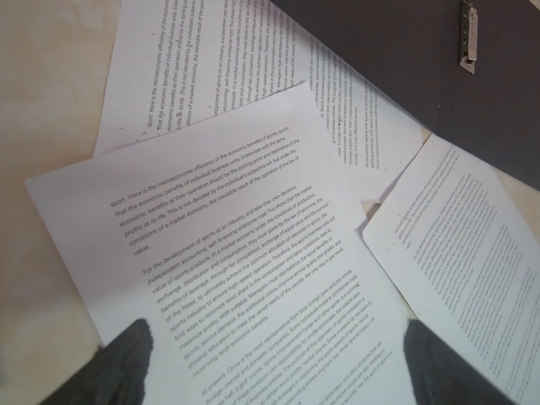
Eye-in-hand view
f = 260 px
Are the fingertips left or right of the folder from this viewpoint? Left.
Does a forward move of 720 mm take the gripper's fingertips past the metal clip? Return a boolean. True
Would the gripper have to move left to line up with the metal clip? Return a boolean. False
